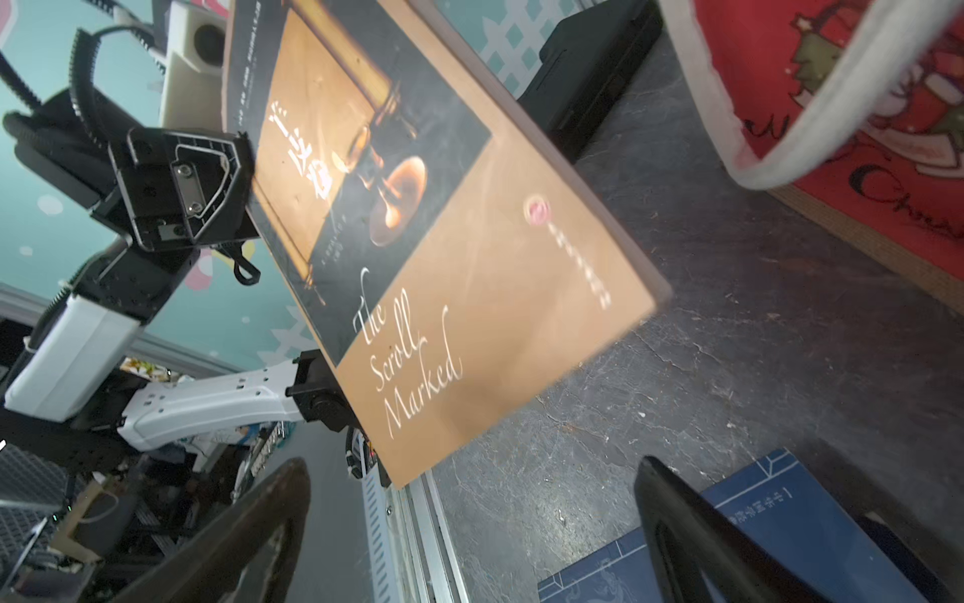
- the blue book at (771,499) distance from fingertips: 0.190 m.
